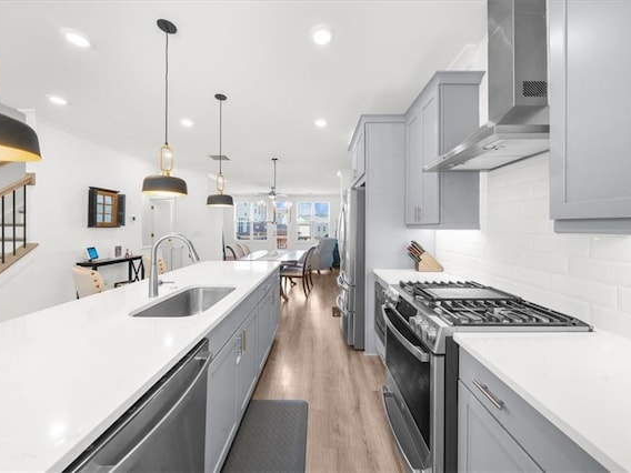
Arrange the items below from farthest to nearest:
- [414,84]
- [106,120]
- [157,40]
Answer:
1. [106,120]
2. [414,84]
3. [157,40]

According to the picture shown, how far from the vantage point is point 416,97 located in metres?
2.79

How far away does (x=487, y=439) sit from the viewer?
0.99 m

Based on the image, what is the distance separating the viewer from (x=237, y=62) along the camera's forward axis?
2385 mm

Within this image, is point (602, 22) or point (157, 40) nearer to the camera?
point (602, 22)

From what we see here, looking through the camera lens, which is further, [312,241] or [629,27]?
[312,241]

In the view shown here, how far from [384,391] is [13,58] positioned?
3.98 metres

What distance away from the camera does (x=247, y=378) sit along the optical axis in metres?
1.98

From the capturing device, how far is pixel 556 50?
990 millimetres

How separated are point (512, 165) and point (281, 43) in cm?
181

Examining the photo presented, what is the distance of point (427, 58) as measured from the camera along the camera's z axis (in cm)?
222

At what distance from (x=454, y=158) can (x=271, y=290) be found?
212 cm

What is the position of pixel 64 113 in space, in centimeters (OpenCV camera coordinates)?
(-305, -150, 357)

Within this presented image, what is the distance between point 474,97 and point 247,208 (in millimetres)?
9713

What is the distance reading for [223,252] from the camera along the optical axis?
25.6 feet

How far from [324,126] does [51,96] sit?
300 centimetres

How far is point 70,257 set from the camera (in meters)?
4.27

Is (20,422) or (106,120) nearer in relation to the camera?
(20,422)

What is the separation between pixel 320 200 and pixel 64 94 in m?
8.19

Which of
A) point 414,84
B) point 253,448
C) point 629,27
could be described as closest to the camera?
point 629,27

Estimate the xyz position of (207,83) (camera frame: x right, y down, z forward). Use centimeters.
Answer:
(-102, -145, 274)

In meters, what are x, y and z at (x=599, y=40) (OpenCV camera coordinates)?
(0.85, -0.59, 0.84)

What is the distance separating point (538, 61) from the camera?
4.34 feet
